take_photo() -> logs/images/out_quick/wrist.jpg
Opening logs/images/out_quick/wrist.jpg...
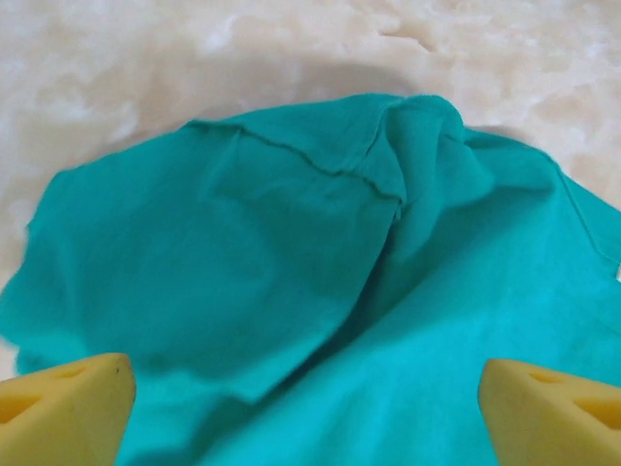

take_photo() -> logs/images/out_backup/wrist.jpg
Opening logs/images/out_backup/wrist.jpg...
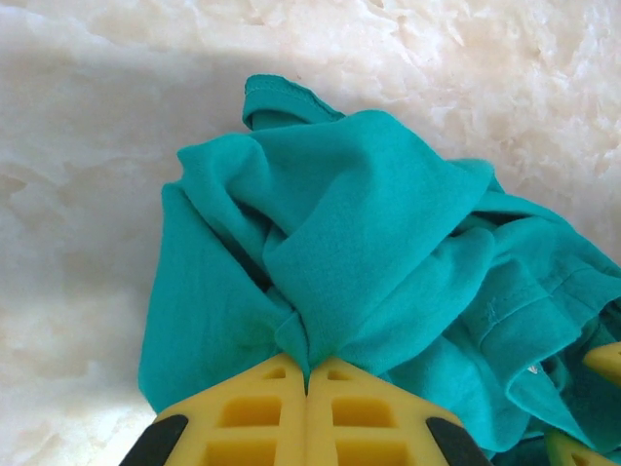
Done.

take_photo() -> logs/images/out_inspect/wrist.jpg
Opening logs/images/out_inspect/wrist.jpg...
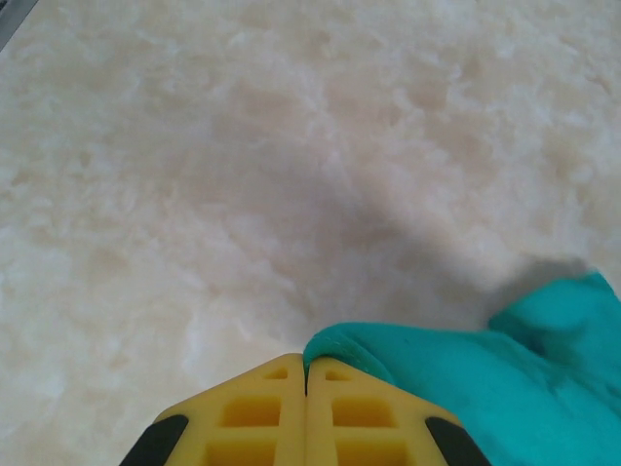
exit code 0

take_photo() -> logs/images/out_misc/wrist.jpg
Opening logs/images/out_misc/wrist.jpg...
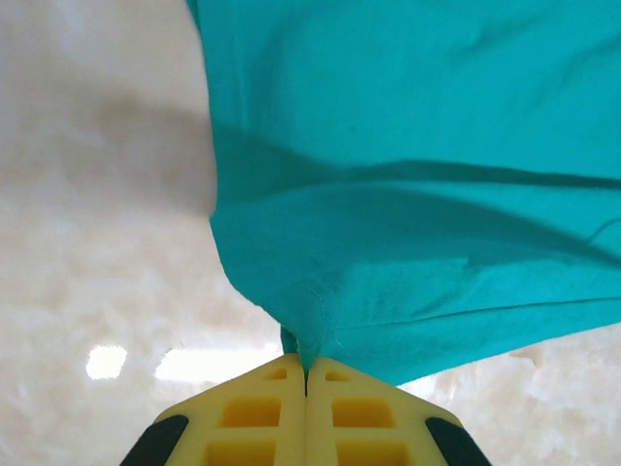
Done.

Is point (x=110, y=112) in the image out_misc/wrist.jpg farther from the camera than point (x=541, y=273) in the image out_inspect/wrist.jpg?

no

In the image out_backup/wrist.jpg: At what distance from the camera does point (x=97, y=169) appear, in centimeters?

roughly 17.0 centimetres

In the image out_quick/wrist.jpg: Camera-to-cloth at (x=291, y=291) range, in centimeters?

roughly 15.1 centimetres

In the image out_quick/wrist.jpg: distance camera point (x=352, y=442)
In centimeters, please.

roughly 14.9 centimetres

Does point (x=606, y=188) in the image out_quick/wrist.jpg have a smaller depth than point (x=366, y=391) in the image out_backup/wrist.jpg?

no

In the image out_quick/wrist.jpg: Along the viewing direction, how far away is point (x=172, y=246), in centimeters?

roughly 15.3 centimetres

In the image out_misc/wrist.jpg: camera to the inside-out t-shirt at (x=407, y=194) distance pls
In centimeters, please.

roughly 21.8 centimetres

